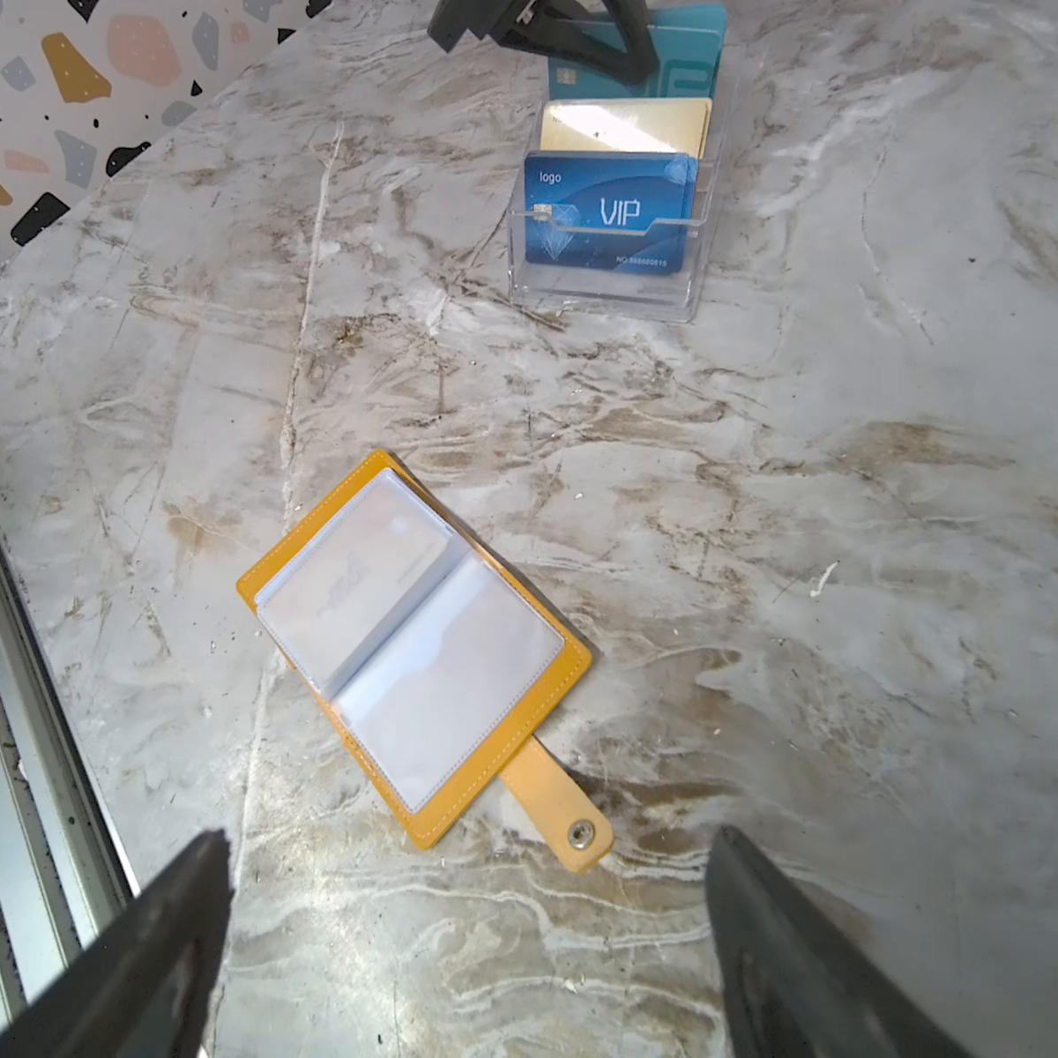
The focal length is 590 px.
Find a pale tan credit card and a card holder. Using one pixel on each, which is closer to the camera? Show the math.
Pale tan credit card: pixel (624, 126), depth: about 31.2 cm
Card holder: pixel (436, 663), depth: about 26.7 cm
Compare the depths: 26.7 < 31.2
Answer: card holder
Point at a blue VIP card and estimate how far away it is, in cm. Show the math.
Location: (600, 200)
Edge pixels: (528, 212), (690, 214)
Apparent size = sqrt((690 - 528)^2 + (214 - 212)^2) = 162 px
True size: about 8.6 cm
Depth = focal length * true size / apparent size = 590 * 8.6 / 162 = 31.3 cm
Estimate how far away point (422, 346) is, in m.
0.36
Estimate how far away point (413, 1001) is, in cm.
22.5
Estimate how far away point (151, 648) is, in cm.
31.6
